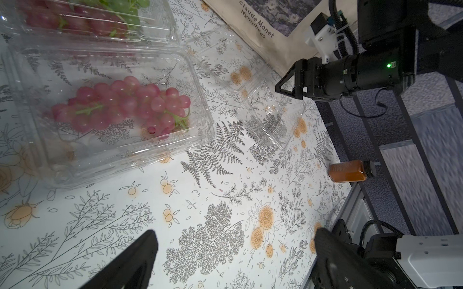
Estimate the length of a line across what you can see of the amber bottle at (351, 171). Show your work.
Physical size ≈ 5.4 cm
Endpoints: (351, 161), (352, 181)
Size in pixels = √((352 − 351)² + (181 − 161)²) = 20 px
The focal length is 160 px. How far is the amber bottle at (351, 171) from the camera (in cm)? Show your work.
Distance = focal length × physical size / size in pixels = 160 × 5.4 / 20 = 43.2 cm
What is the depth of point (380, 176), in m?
0.552
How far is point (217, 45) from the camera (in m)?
0.357
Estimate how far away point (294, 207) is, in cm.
37.5
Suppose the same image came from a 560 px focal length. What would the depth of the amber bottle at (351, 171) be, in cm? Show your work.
Distance = focal length × physical size / size in pixels = 560 × 5.4 / 20 = 151.2 cm
